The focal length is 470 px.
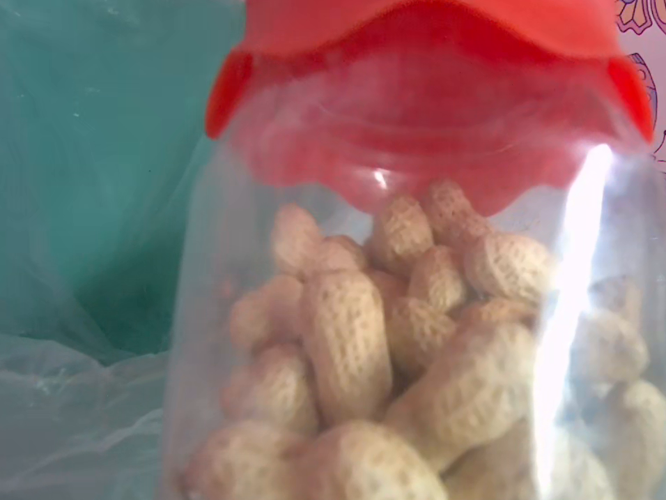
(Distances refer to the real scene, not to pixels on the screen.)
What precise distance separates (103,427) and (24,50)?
0.748 feet

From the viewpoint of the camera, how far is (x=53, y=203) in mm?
326

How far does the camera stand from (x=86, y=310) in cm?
38.2

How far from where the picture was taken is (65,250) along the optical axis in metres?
0.348

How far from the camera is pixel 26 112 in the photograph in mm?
287

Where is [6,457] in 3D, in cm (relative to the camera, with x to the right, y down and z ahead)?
(-6.2, 3.8, 10.7)

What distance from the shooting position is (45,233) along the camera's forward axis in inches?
12.97

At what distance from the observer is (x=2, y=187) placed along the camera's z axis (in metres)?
0.294

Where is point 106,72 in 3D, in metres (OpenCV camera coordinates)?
(-0.123, -0.094, 0.302)

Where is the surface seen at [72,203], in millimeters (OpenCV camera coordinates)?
(-156, -26, 335)

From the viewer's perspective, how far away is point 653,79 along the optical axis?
0.564 meters

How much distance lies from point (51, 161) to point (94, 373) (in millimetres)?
233

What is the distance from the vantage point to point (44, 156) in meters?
0.306

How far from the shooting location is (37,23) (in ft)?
0.889
